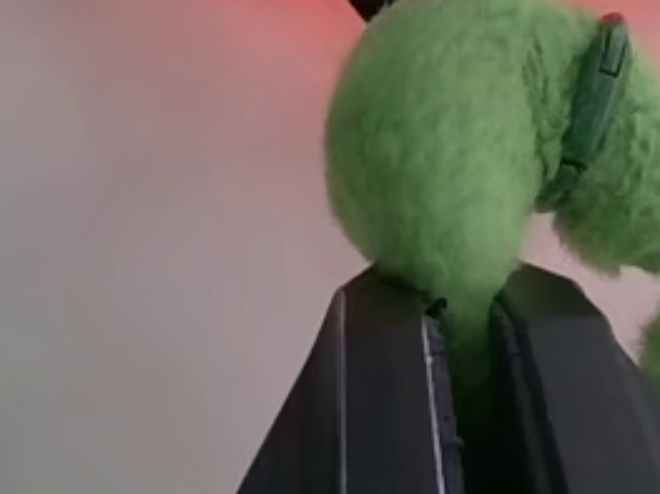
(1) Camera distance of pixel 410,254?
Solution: ~3.3 inches
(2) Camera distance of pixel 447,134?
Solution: ~3.4 inches
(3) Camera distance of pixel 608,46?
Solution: ~3.8 inches
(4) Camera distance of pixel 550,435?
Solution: ~2.6 inches
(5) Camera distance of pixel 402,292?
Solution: ~3.3 inches
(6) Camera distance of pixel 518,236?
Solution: ~3.5 inches
